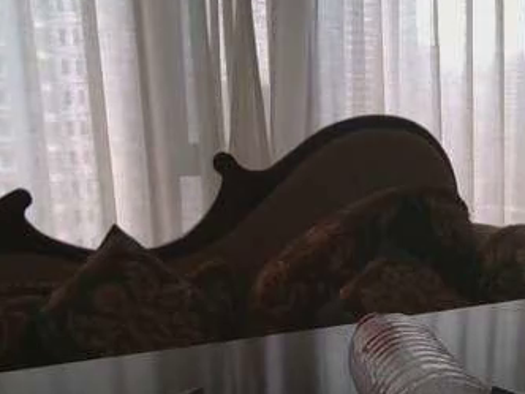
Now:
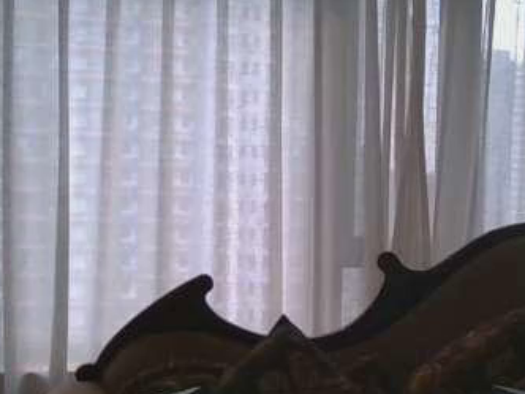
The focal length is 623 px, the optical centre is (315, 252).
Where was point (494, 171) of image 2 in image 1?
[327, 69]
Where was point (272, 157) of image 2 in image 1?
[89, 57]
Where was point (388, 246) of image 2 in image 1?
[224, 147]
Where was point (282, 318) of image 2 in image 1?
[114, 228]
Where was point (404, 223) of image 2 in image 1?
[239, 124]
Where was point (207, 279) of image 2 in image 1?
[25, 194]
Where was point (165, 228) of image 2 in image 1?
out of view
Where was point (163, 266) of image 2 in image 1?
out of view
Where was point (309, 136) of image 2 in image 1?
[129, 33]
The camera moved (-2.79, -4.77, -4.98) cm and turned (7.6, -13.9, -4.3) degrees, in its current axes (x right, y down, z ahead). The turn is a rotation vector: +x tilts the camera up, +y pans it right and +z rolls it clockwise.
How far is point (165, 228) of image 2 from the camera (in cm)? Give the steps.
In image 1: out of view, so can't triangulate
Estimated depth: about 233.4 cm
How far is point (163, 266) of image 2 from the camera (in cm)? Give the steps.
In image 1: out of view, so can't triangulate
Estimated depth: about 233.8 cm
